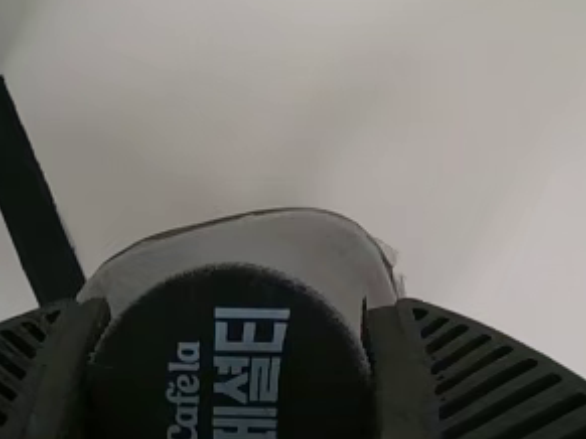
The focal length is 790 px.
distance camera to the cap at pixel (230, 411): 98 millimeters
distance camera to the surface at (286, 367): 98 millimeters
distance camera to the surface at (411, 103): 291 millimeters
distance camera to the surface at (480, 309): 273 millimeters
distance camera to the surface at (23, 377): 100 millimeters
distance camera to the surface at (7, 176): 290 millimeters
